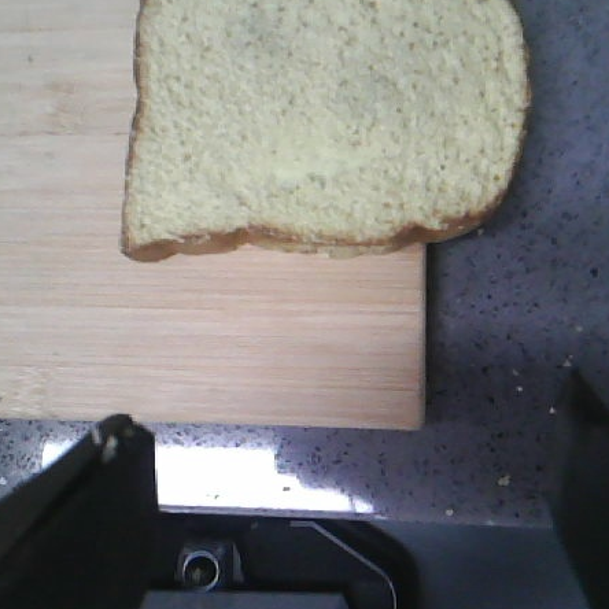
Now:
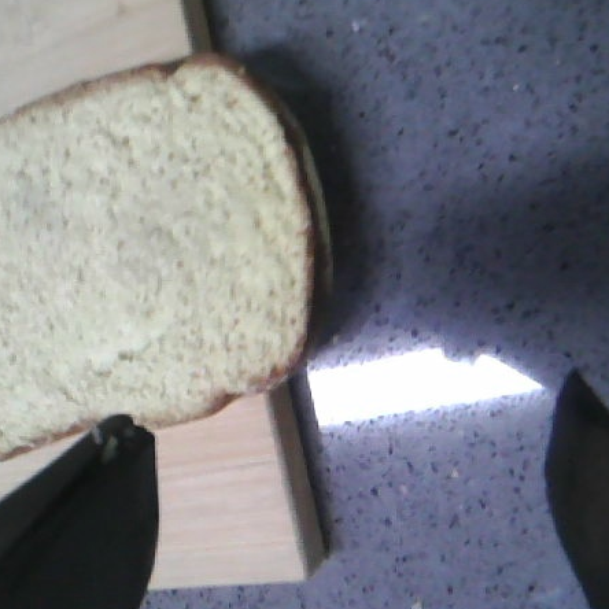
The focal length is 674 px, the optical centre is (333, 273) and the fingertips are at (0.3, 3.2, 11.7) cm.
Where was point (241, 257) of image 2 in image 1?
[460, 117]
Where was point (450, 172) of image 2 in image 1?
out of view
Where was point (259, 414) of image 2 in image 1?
[413, 269]
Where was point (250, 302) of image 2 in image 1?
[459, 154]
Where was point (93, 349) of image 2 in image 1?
[284, 165]
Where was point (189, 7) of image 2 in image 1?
out of view
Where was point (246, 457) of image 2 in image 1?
[387, 305]
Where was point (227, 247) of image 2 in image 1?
[449, 106]
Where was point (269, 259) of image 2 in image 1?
[486, 124]
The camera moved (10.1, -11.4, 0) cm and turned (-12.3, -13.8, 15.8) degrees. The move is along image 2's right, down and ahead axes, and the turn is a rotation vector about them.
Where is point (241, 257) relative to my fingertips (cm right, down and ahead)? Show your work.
In image 1: (460, 117)
Lens distortion: small
Without the rotation = (460, 117) rotated by (12.3, 13.8, -15.8) degrees = (578, -123)
Disparity in y = -123 − 257 = -380 px
Pixels from centre = -123 − 273 = -396 px
Depth = (focal length × move down − pixels from centre × move ahead) / disparity = (674 × (-11.4) − (-396) × 0) / (-380) = (-7683.6 − 0) / (-380) = -7683.6 / (-380) = 20.2 cm
Right of the camera = (x − centre x) × depth / focal length = (241 − 333) × 20.2 / 674 = -2.8 cm
Down from the camera = (y − centre y) × depth / focal length = (257 − 273) × 20.2 / 674 = -0.5 cm
Offset = (right, down, depth) − fingertips = (-2.8, -0.5, 20.2) − (0.3, 3.2, 11.7) = (-3.1, -3.7, 8.5) cm
Between the fingers? no
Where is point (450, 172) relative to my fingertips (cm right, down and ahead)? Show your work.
In image 1: out of view, so can't triangulate
Depth ≈ 21.3 cm
Right of the camera = (x − centre x) × depth / focal length = (450 − 333) × 21.3 / 674 = 3.7 cm
Down from the camera = (y − centre y) × depth / focal length = (172 − 273) × 21.3 / 674 = -3.2 cm
Offset = (right, down, depth) − fingertips = (3.7, -3.2, 21.3) − (0.3, 3.2, 11.7) = (3.4, -6.4, 9.6) cm
Between the fingers? no
